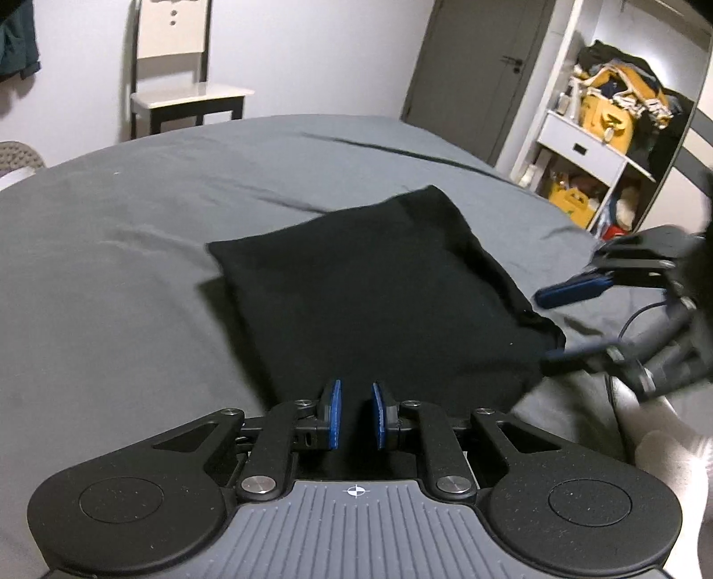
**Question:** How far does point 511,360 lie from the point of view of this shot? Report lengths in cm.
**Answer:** 20.0

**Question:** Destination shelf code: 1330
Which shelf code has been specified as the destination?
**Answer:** The specified destination shelf code is 1330.

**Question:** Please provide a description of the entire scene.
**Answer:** A black piece of fabric lies on a broad surface covered with grey cloth, with the jaws of a gripper in the foreground and part of a second gripper at the right. In the background, a pale chair with a dark frame stands against a white wall, near a closed grey door. At the upper right, a white shelving unit holds yellow and dark items.

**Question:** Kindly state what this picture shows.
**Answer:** The picture shows a gripper facing a black piece of fabric on a grey cloth-covered surface in a room, with a second gripper partly visible at the right.

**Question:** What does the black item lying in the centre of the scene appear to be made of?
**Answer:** Soft fabric

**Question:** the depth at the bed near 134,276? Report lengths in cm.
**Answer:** 19.9

